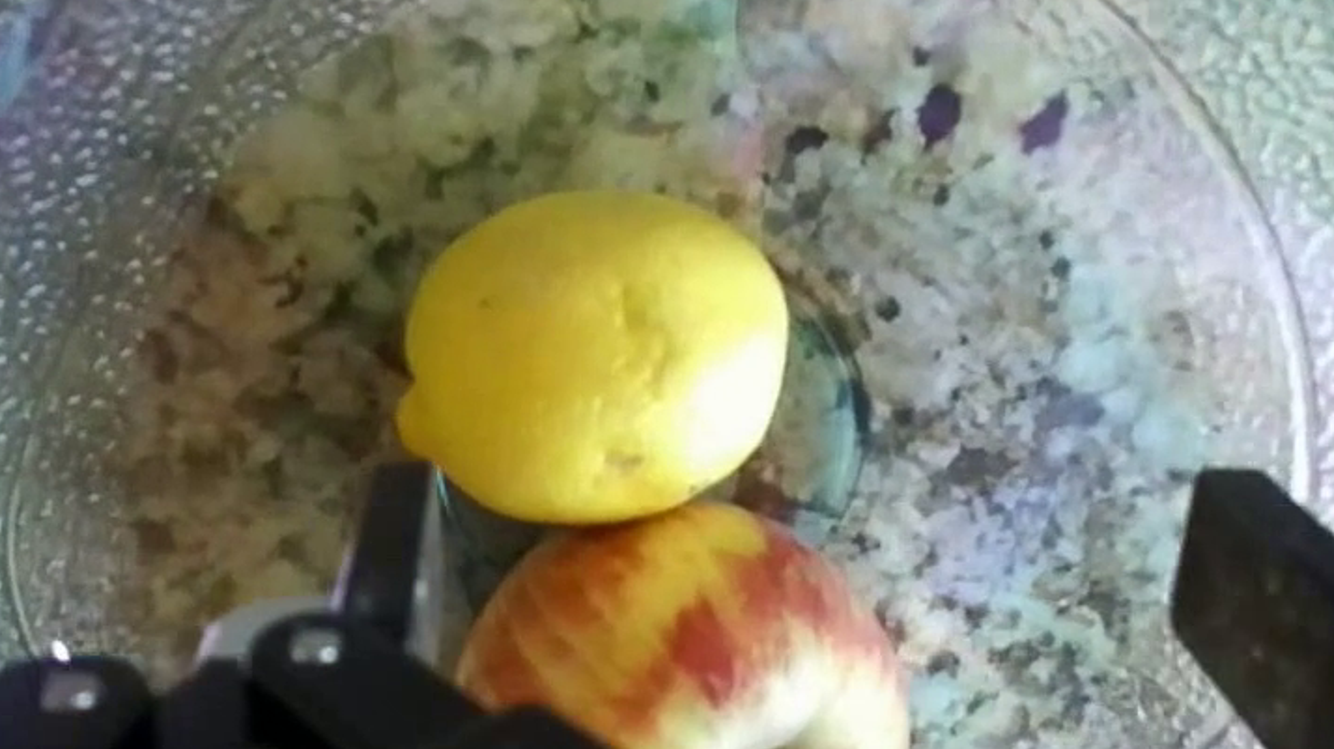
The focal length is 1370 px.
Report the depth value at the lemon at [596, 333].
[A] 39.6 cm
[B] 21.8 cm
[B]
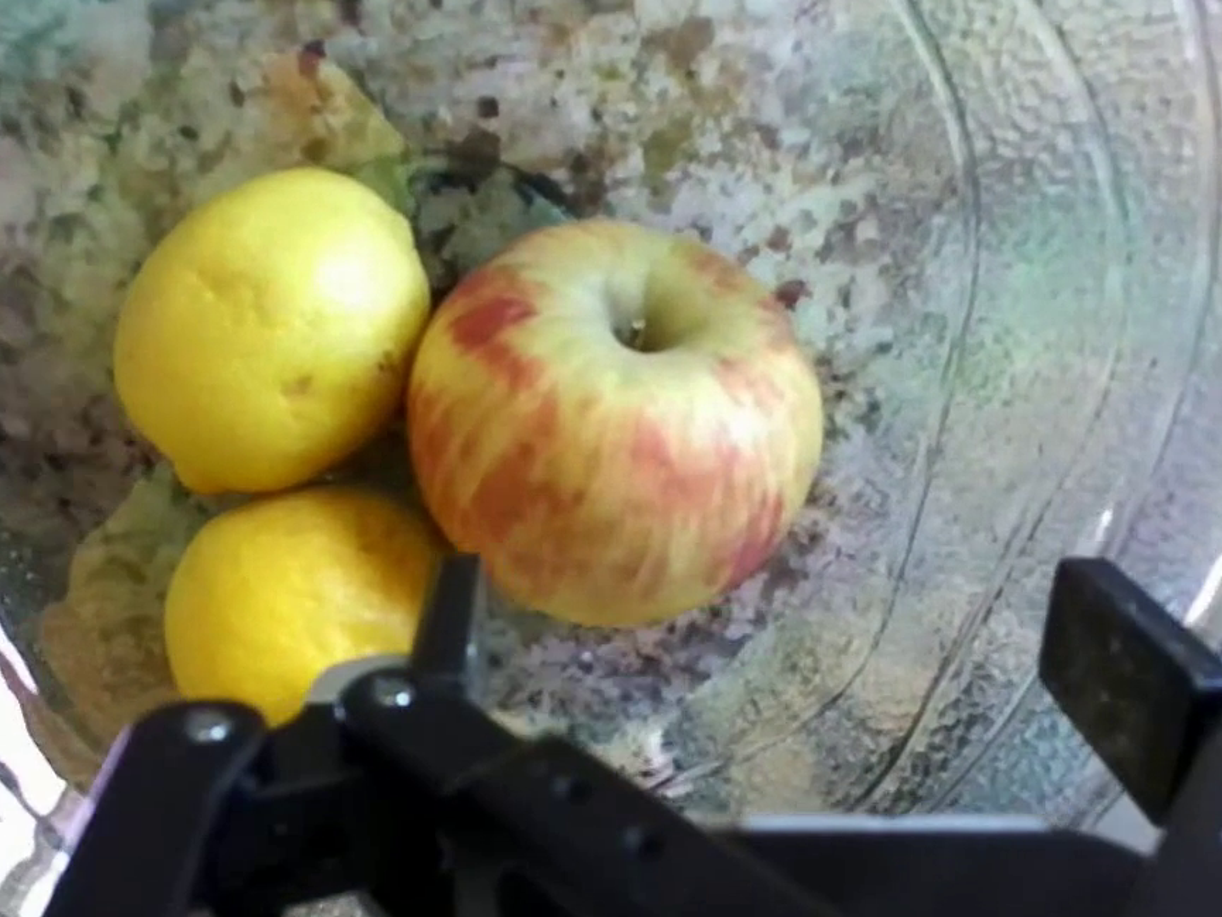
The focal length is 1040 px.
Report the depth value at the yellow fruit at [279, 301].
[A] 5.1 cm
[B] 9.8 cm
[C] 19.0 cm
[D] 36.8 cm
[C]
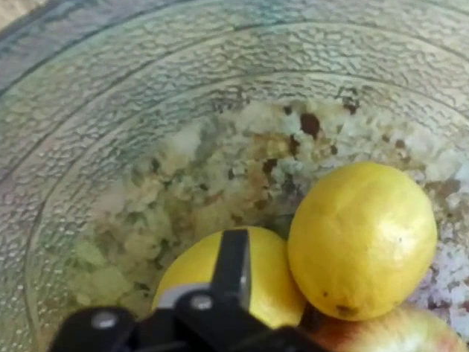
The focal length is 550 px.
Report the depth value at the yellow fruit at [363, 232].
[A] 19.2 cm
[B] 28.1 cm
[A]
